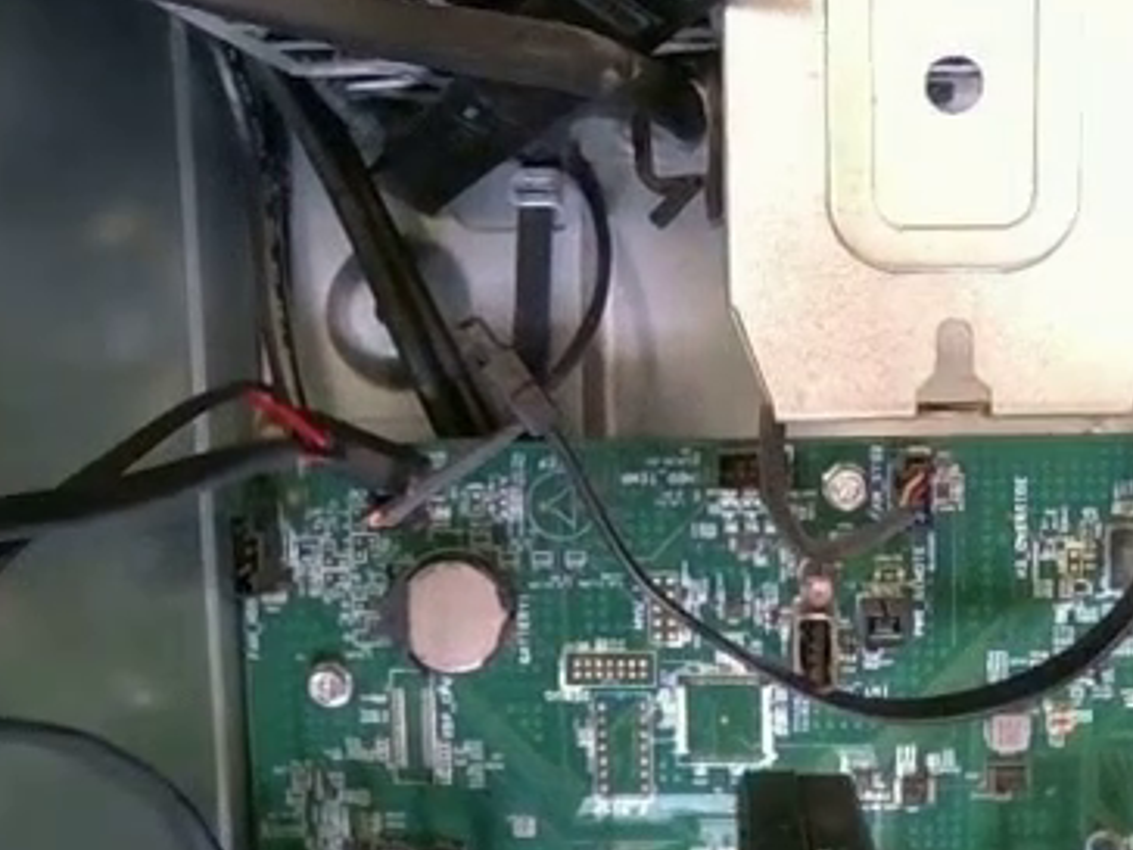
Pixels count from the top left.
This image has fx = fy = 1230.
<question>Which direction, left or right from the camera's perspective, does the round coin battery at (452, 618) travel if someone pushes it directly toward the metal bracket?</question>
<answer>Right</answer>
<question>In Hebrew reading order, which of the metal bracket or the round coin battery at (452, 618) would be read last?</question>
<answer>The round coin battery</answer>
<question>Which is safer from a crop that removes the top part of the photo, the round coin battery at (452, 618) or the metal bracket?</question>
<answer>The round coin battery</answer>
